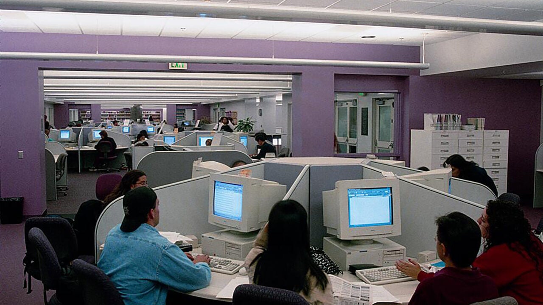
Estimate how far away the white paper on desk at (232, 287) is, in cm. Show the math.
Edges: (220, 298), (246, 276)
Real size ≈ 18.4 cm
Size in the image = √((246 - 220)² + (298 - 276)²) = 34 px
Focal length ≈ 520 px
Depth = focal length × real size / size in the image = 520 × 18.4 / 34 = 281.4 cm
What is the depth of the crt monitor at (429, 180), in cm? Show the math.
Edges: (399, 176), (449, 191)
Real size ≈ 37.8 cm
Size in the image = √((449 - 399)² + (191 - 176)²) = 52 px
Depth = focal length × real size / size in the image = 520 × 37.8 / 52 = 378.0 cm
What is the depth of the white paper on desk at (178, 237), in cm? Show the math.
Edges: (159, 231), (192, 241)
Real size ≈ 24.3 cm
Size in the image = √((192 - 159)² + (241 - 231)²) = 34 px
Depth = focal length × real size / size in the image = 520 × 24.3 / 34 = 371.6 cm
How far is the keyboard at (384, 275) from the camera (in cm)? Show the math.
Edges: (355, 272), (415, 279)
Real size ≈ 35.0 cm
Size in the image = √((415 - 355)² + (279 - 272)²) = 60 px
Depth = focal length × real size / size in the image = 520 × 35.0 / 60 = 303.3 cm
